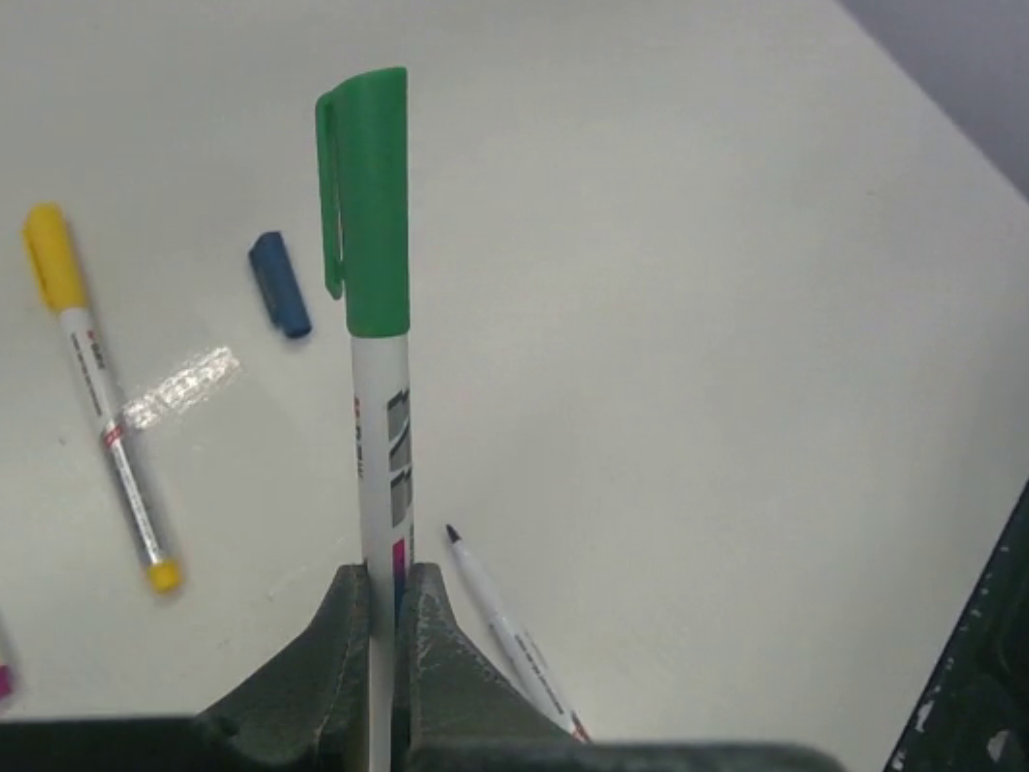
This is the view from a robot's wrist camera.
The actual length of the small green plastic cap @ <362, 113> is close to 4cm.
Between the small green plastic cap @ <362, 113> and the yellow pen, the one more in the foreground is the small green plastic cap.
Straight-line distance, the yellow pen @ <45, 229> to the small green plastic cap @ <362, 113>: 19cm.
